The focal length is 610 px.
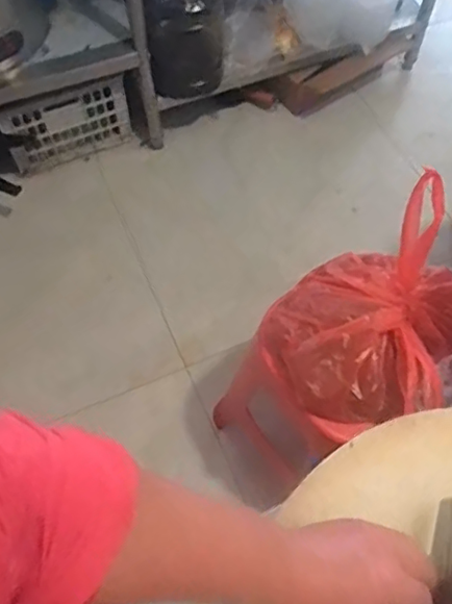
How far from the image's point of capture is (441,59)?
2.007 meters

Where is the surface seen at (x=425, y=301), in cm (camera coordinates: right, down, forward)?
(29.6, -0.1, 88.8)

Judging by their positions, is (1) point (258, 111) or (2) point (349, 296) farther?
(1) point (258, 111)

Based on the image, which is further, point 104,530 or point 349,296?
point 349,296

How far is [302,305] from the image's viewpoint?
925 millimetres

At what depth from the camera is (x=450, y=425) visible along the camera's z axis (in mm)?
513

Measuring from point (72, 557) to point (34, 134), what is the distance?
60.62 inches

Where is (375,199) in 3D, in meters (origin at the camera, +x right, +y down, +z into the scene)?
(0.429, -0.295, 1.720)

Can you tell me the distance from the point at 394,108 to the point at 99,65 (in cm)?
104.8

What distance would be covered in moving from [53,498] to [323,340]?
61.5cm

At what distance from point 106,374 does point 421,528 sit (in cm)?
105.0

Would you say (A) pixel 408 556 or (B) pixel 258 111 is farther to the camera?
(B) pixel 258 111

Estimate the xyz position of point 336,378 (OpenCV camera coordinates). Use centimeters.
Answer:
(15.8, 10.8, 85.9)

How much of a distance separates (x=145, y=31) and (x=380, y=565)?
1.496m

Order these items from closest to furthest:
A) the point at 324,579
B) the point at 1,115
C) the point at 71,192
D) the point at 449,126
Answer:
the point at 324,579 → the point at 1,115 → the point at 71,192 → the point at 449,126

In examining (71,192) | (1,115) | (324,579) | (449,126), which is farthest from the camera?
(449,126)

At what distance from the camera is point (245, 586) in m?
0.392

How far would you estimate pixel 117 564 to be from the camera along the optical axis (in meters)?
0.368

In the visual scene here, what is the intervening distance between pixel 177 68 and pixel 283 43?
35.9 cm

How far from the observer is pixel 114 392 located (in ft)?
4.647

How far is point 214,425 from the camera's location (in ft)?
4.611

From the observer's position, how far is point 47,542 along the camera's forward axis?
30.2 cm

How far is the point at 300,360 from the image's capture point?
86.9 centimetres
